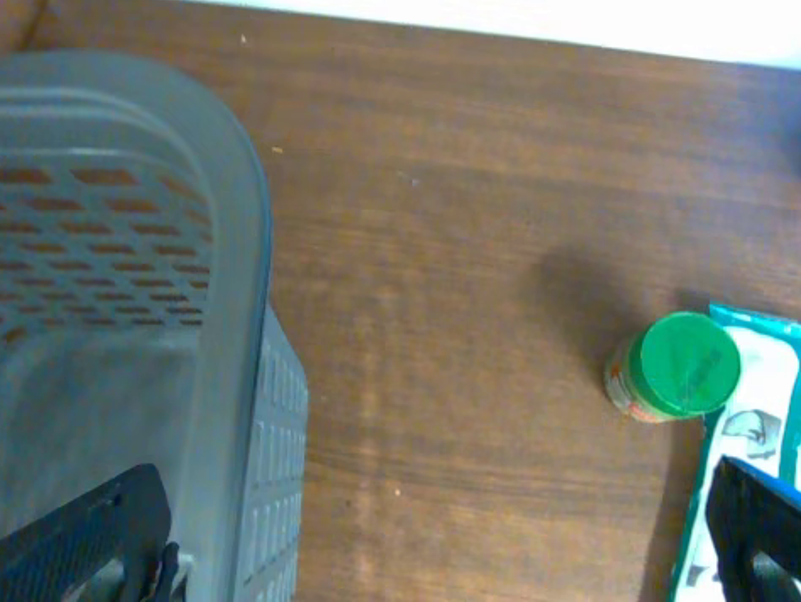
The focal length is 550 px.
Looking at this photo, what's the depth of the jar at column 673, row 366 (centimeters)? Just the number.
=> 35.5
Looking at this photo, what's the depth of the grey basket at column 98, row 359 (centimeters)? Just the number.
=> 41.4
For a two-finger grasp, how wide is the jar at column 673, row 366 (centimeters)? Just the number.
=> 6.3
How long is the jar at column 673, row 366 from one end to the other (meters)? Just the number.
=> 0.091
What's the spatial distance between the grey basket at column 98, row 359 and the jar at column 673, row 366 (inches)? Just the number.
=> 16.3
